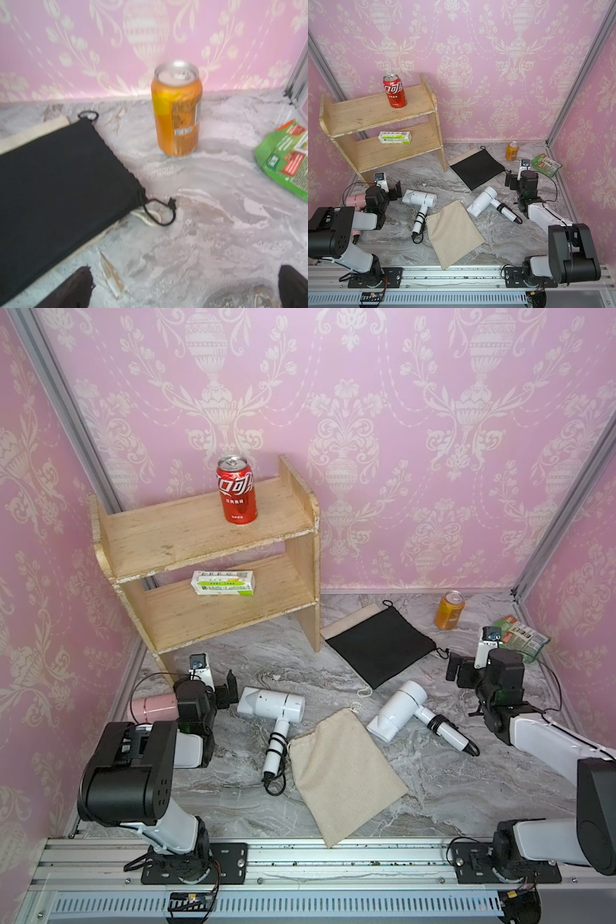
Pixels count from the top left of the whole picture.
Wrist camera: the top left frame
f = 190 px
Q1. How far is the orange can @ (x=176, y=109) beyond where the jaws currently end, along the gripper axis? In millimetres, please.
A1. 172 millimetres

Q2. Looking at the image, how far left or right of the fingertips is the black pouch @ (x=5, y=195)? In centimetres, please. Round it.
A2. left: 23 centimetres

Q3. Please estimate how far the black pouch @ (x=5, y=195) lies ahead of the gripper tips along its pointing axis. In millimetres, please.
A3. 138 millimetres

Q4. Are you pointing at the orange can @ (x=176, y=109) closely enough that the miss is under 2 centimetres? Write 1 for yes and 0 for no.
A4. 0

